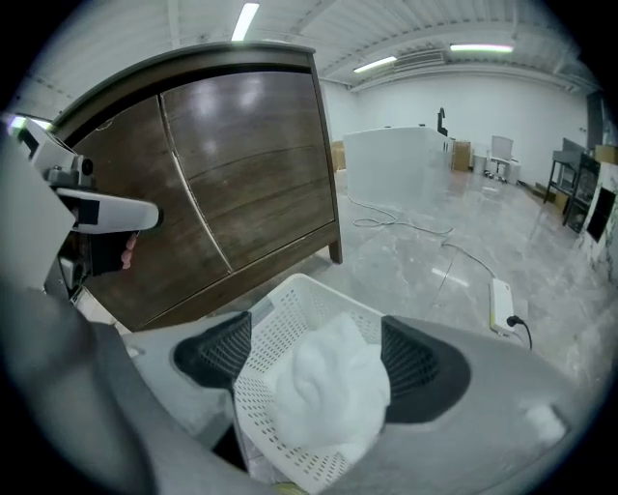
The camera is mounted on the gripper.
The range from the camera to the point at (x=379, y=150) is 92.6 cm.
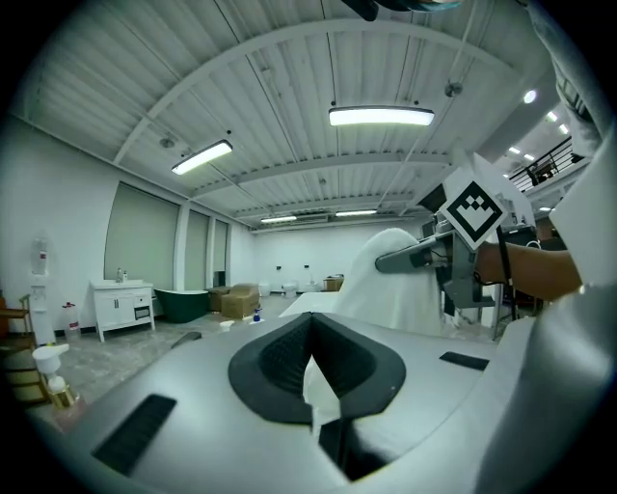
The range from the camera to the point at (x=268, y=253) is 532.6 cm.
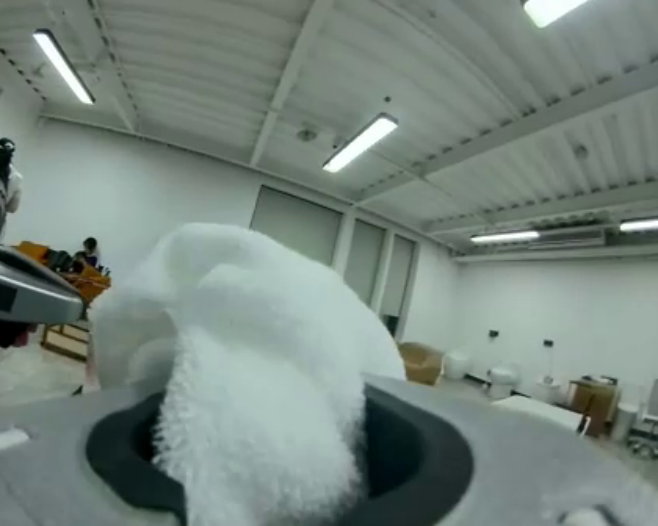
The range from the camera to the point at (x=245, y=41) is 137.5 cm.
